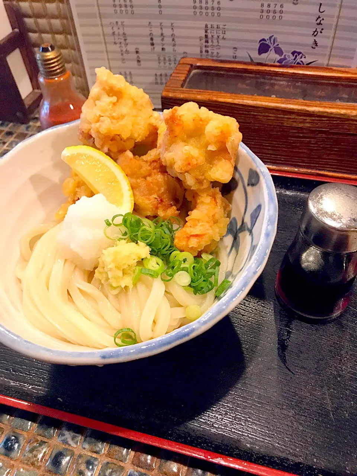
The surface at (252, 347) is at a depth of 34.8 centimeters.
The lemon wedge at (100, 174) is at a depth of 36.1 centimeters.
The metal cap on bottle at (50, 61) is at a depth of 44.6 centimeters.
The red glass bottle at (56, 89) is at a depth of 48.1 centimeters.
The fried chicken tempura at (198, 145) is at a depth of 34.1 centimeters.
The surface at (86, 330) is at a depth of 32.0 centimeters.
